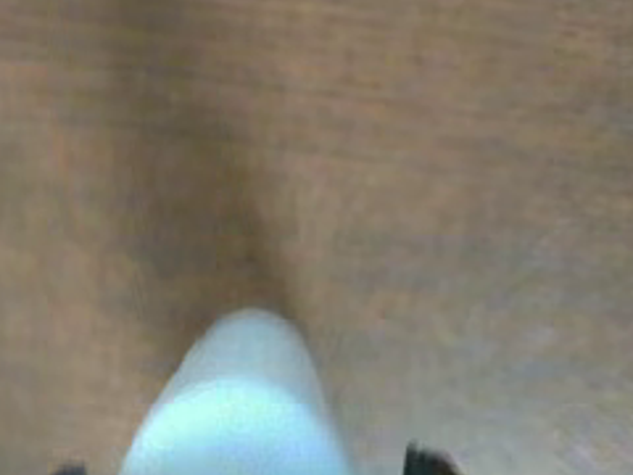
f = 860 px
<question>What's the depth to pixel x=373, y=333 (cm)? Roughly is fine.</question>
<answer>19 centimeters.</answer>
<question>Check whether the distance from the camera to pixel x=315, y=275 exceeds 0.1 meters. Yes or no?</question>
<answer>Yes.</answer>
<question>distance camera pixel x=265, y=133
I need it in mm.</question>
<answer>190 millimeters.</answer>
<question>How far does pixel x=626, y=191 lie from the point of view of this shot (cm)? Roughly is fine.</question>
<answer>19 centimeters.</answer>
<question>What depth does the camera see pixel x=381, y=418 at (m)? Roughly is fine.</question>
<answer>0.20 meters.</answer>
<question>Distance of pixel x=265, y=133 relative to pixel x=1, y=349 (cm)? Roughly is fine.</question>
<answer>8 centimeters.</answer>
